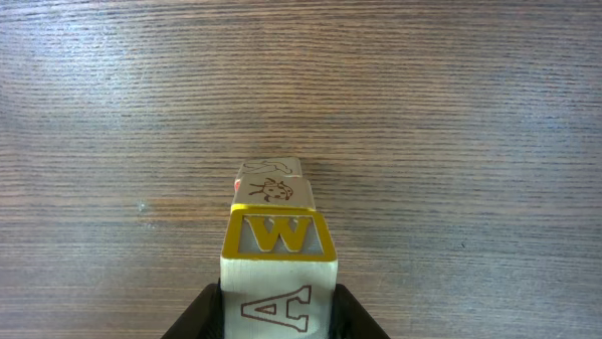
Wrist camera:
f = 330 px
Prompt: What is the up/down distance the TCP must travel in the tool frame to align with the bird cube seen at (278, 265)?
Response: 1.4 cm up

